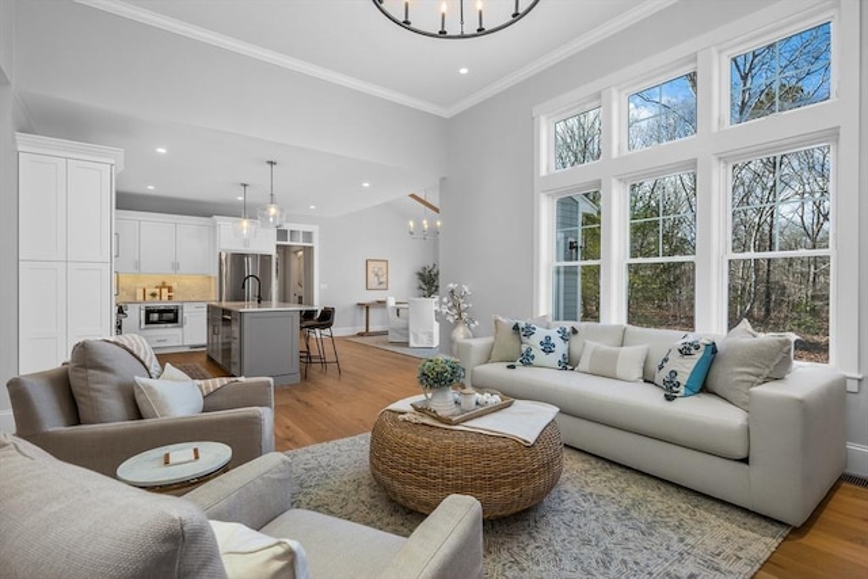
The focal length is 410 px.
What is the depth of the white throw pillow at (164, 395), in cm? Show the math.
Opposite edges: (134, 396), (203, 397)
Physical size ≈ 32.7 cm
Size in pixels = sqrt((203 - 134)^2 + (397 - 396)^2) = 69 px
Distance = focal length * physical size / size in pixels = 410 * 32.7 / 69 = 194.3 cm
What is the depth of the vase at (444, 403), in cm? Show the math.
Opposite edges: (443, 387), (443, 416)
Physical size ≈ 16.4 cm
Size in pixels = 416 - 387 = 29 px
Distance = focal length * physical size / size in pixels = 410 * 16.4 / 29 = 231.9 cm
